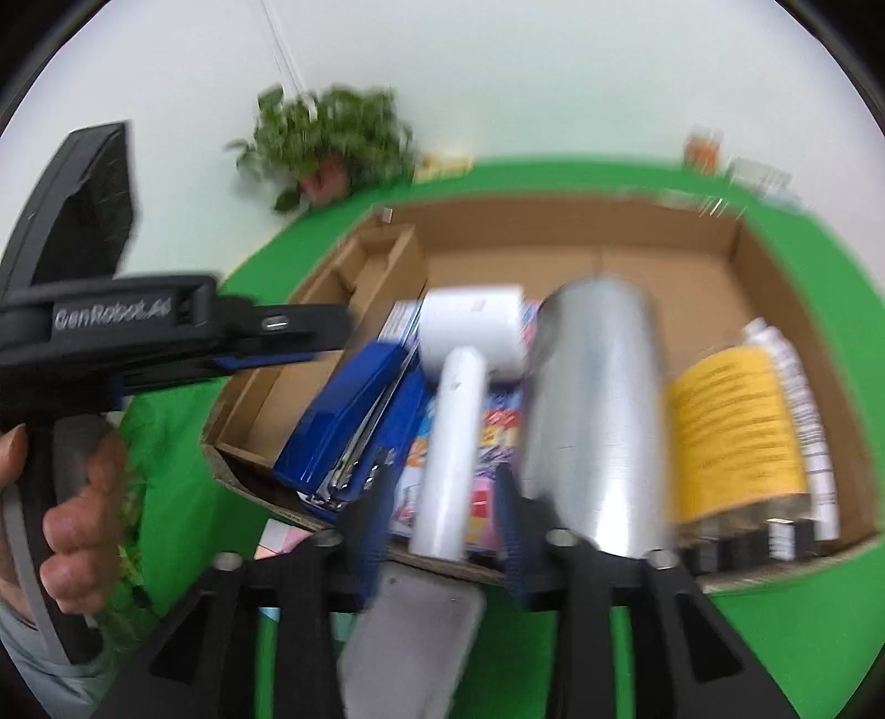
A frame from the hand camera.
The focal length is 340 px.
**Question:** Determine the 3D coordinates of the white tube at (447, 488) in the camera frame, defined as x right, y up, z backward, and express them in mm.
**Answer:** (1, -47, -146)

